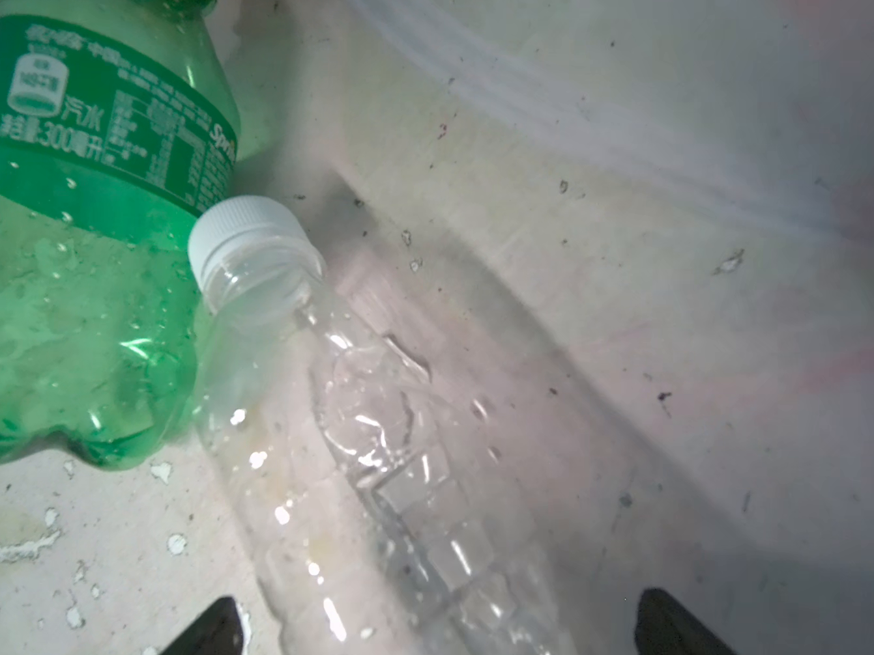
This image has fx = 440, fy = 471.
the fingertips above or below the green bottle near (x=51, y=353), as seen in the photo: below
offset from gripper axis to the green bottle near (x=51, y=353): left by 0.09 meters; up by 0.04 meters
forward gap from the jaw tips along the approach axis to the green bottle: 0.03 meters
